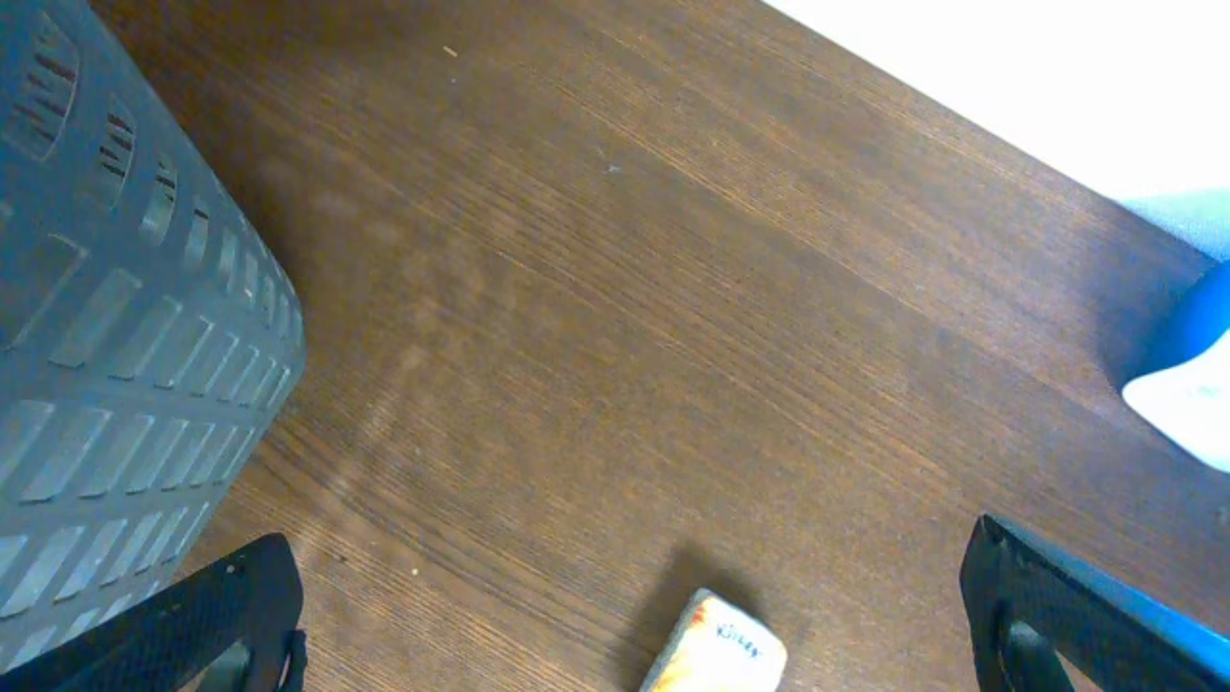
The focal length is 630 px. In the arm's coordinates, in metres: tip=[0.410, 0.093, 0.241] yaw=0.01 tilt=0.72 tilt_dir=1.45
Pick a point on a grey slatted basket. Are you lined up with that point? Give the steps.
Grey slatted basket: at (150, 323)
Going straight down, the gripper lands at: (559, 524)
Offset right in the picture ~ -0.126 m
Offset up in the picture ~ 0.059 m
Picture right, in the arm's axes = (cos(yaw), sin(yaw)) = (cos(0.01), sin(0.01)) = (1.000, 0.010)
Picture up, in the arm's axes = (-sin(yaw), cos(yaw)) = (-0.010, 1.000)
Move = offset right * picture right + offset up * picture up = -0.126 * (1.000, 0.010) + 0.059 * (-0.010, 1.000) = (-0.127, 0.058) m
New position = tip + move = (0.410, 0.093) + (-0.127, 0.058) = (0.283, 0.151) m
Distance to move = sqrt((-0.127)**2 + 0.058**2) = 0.140 m
Lined up (within 0.02 m)? 0.140 >= 0.02, so no
